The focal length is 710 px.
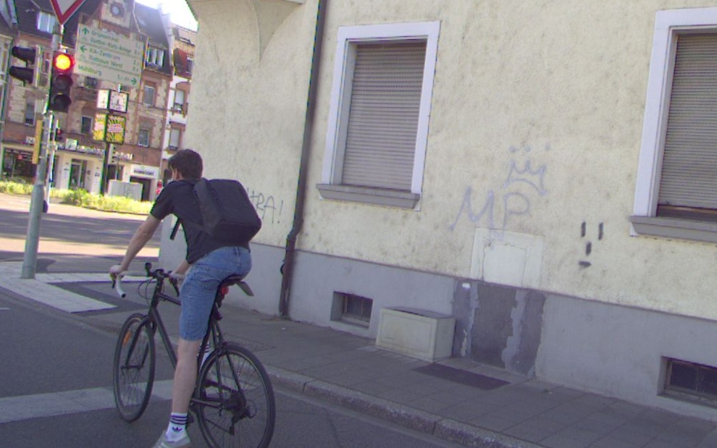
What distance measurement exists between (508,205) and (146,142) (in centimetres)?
6551

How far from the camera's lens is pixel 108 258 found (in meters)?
15.0

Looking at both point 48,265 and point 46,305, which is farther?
point 48,265

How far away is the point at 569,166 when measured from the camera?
7.00m

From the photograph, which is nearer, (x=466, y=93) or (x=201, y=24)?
(x=466, y=93)

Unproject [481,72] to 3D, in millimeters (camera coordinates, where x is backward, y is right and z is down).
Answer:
(-7674, 1346, -1582)

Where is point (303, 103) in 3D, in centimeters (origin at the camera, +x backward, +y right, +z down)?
(-940, -67, -149)

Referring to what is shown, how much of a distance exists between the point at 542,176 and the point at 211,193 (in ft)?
13.0

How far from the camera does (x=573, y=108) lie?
6978 mm

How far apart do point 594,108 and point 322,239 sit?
3772 mm

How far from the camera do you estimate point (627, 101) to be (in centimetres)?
663

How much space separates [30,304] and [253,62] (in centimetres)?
401

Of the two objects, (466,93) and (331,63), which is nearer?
(466,93)

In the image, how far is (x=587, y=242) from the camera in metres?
6.84

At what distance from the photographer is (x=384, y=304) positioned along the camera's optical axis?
8.27 meters

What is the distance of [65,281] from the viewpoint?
10926 millimetres

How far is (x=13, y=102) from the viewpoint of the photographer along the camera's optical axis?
5958cm

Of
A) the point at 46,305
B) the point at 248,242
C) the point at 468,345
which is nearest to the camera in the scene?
the point at 248,242

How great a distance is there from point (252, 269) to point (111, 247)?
14.6m

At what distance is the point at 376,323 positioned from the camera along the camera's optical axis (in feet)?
27.3

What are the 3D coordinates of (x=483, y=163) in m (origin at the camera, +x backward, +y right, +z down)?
(-7.63, 1.36, -0.63)

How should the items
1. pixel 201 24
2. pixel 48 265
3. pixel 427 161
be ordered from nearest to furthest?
1. pixel 427 161
2. pixel 201 24
3. pixel 48 265

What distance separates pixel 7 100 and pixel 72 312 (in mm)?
56200
